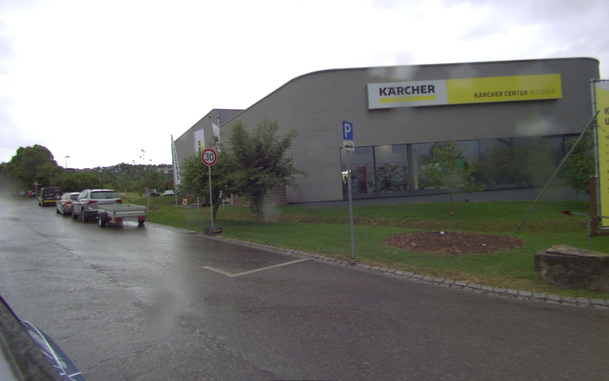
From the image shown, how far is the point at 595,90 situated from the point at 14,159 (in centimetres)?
9613

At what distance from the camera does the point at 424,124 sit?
19224 mm

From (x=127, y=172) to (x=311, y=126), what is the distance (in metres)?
11.5

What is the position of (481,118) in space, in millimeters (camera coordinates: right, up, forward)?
(11113, 4210, 19311)

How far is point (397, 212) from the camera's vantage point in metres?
15.7

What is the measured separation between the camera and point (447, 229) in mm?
11165

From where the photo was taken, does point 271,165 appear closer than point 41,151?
Yes

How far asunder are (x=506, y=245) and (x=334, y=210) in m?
9.87

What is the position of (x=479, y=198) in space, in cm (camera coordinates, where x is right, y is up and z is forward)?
(1094, -54, 1924)

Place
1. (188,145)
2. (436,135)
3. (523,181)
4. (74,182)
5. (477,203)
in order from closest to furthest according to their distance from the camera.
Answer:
(477,203)
(436,135)
(523,181)
(74,182)
(188,145)

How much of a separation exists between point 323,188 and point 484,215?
27.7 feet

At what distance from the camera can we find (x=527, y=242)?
8.03m

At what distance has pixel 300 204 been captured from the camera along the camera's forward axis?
20050mm

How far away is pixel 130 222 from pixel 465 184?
15174 mm

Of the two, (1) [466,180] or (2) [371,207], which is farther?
(2) [371,207]

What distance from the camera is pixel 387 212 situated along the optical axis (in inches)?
622

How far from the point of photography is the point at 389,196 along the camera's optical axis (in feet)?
62.5

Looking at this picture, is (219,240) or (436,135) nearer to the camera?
(219,240)

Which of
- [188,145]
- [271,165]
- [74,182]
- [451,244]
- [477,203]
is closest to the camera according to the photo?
[451,244]

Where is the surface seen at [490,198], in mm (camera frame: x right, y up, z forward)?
(11618, -550, 19254)

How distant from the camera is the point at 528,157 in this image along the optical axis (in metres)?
19.6

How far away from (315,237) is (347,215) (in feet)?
19.9

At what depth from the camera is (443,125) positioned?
1928 centimetres
